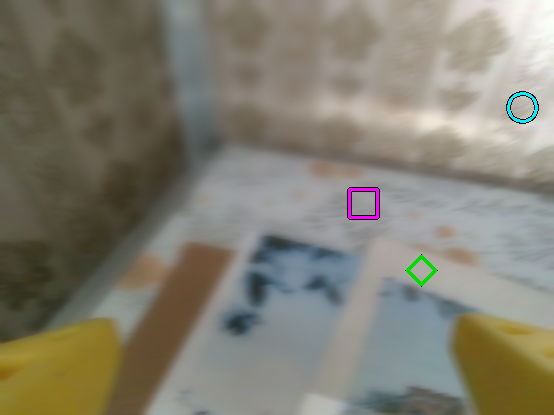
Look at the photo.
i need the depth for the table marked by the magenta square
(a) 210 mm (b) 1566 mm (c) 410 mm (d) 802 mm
(c)
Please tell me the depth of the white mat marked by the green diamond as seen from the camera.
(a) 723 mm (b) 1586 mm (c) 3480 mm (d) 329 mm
(d)
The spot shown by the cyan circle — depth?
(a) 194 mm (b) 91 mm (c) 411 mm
(c)
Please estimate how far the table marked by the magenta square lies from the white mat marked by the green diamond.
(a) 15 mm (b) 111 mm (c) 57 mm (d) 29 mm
(b)
